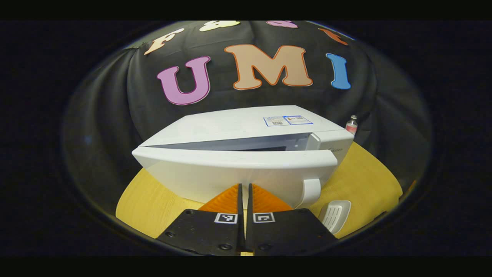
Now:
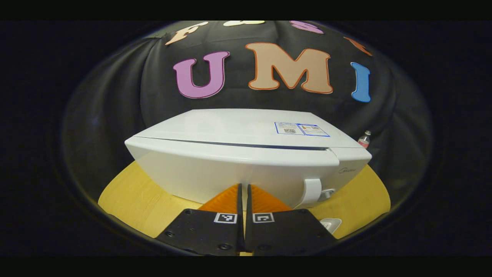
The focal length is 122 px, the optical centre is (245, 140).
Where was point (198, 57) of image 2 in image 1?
[180, 65]
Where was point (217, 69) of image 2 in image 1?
[200, 74]
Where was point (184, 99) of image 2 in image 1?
[174, 107]
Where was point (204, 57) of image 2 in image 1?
[186, 64]
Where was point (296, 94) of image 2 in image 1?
[279, 89]
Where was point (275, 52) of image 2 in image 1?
[253, 52]
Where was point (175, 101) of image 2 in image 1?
[165, 109]
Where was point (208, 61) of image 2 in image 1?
[190, 68]
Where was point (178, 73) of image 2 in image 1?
[163, 82]
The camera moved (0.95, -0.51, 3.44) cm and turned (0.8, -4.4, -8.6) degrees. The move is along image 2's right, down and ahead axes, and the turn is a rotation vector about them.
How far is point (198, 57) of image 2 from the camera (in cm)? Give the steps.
Match in image 1: (180, 65)
Lens distortion: too large to triangulate
Depth by eye ≈ 40.4 cm
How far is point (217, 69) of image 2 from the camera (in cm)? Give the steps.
Match in image 1: (200, 74)
Lens distortion: too large to triangulate
Depth by eye ≈ 41.4 cm
